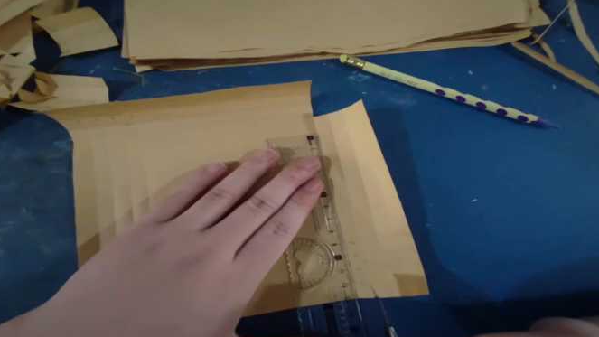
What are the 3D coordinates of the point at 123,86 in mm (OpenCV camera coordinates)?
(-121, -74, 201)

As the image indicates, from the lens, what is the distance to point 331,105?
0.646 feet

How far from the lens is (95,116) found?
179 mm

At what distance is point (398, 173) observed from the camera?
0.603 feet

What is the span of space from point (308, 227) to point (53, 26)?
252 mm

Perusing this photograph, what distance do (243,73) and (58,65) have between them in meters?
0.13

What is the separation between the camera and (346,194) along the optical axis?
0.18 metres

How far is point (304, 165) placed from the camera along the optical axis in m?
0.17

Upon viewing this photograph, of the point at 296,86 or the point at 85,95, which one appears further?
the point at 85,95

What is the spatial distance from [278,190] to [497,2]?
22.6cm

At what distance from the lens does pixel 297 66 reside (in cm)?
20.4

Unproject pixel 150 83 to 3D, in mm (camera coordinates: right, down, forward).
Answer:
(-102, -78, 202)

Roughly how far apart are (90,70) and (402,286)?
27.1 cm

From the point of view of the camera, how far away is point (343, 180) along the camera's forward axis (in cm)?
18.1

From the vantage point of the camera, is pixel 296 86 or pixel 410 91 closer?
pixel 296 86

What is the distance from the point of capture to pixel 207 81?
0.20 metres

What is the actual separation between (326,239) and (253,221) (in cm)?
4.8

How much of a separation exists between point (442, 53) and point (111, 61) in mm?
239

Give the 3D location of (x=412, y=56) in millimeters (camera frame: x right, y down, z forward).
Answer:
(83, -109, 207)

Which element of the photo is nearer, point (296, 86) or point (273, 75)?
point (296, 86)

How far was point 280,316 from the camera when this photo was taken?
6.43 inches
